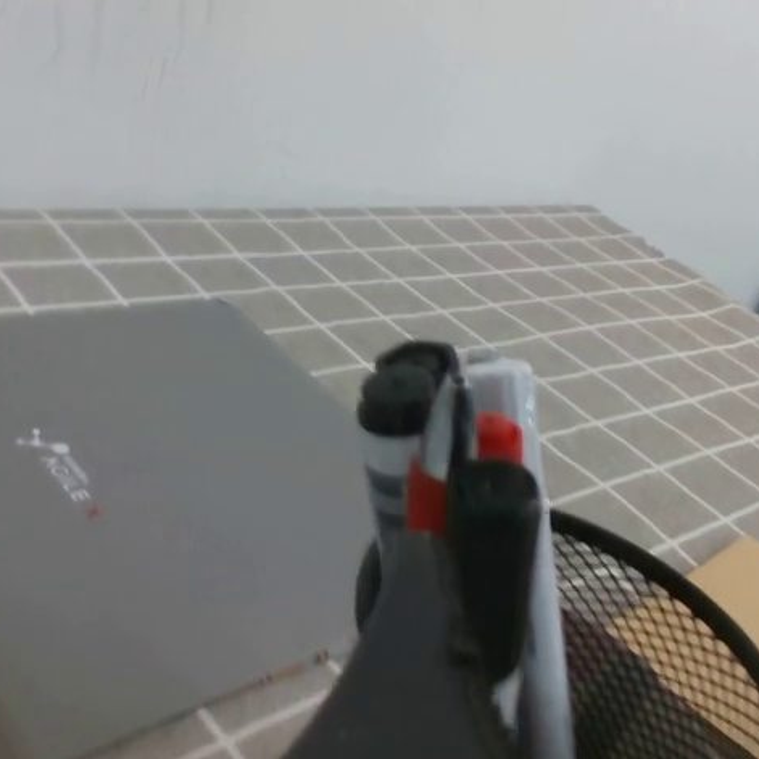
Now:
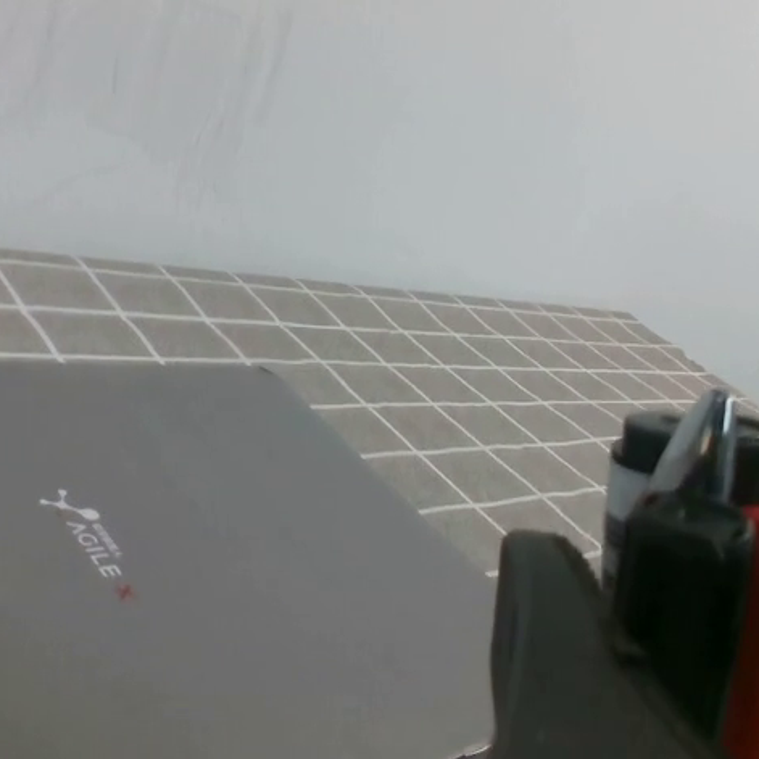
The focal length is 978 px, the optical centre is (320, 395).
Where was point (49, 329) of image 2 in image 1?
[19, 283]
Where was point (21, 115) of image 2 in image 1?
out of view
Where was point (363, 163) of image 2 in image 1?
[307, 91]
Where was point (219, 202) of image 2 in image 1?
[172, 144]
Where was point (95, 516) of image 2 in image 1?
[65, 449]
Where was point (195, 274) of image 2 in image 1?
[157, 215]
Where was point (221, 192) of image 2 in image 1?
[173, 134]
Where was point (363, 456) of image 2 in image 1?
[313, 374]
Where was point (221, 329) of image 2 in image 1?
[181, 266]
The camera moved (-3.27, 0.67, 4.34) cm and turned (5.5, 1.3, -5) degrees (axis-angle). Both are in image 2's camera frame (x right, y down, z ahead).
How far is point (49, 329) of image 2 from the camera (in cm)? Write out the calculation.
Same point in image 1: (19, 283)
Lens distortion: small
With the camera's turn undone = (19, 283) rotated by (-5.5, -1.3, 5) degrees = (4, 350)
Shift in x = 4 - 49 = -45 px
Pixels from centre = 4 - 320 = -316 px
Depth = (focal length · move right - pixels from centre · move ahead) / shift = (978 · (-3.27) - (-316) · 4.34) / (-45) = (-3198.06 - (-1371.44)) / (-45) = -1826.62 / (-45) = 40.6 cm
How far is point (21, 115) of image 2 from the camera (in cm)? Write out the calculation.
Same point in image 1: out of view, so can't triangulate
Estimated depth ≈ 44.0 cm
